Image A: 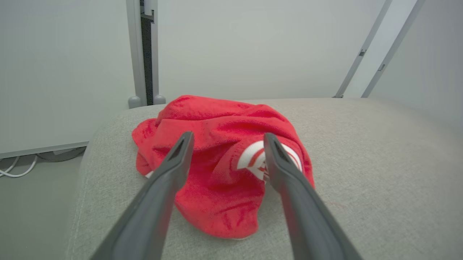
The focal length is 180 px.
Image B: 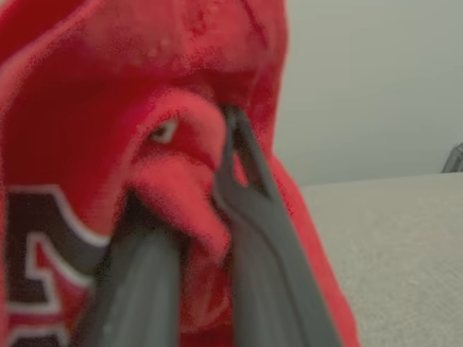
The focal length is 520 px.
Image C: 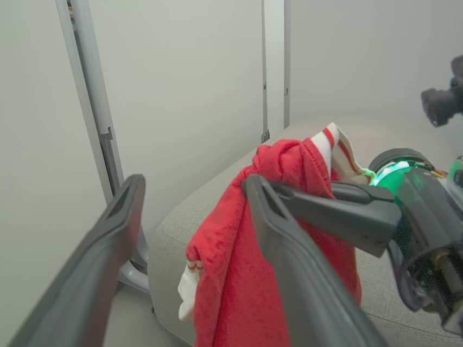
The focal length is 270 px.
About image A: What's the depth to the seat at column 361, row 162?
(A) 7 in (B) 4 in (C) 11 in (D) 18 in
(C)
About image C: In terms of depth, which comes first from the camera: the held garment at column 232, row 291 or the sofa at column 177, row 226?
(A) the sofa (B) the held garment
(B)
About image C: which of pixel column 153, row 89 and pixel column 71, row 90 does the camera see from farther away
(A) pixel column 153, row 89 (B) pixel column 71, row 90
(A)
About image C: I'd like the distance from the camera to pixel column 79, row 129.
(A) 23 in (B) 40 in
(A)
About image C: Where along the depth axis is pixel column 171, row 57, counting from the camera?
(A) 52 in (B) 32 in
(B)
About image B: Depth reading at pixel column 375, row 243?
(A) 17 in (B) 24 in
(A)
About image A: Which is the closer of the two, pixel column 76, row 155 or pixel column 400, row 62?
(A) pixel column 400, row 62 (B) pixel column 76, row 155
(B)
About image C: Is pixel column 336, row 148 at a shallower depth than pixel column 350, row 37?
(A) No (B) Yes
(B)
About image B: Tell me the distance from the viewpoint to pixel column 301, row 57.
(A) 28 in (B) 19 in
(A)
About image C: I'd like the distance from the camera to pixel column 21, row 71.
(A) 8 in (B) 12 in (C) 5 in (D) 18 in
(D)
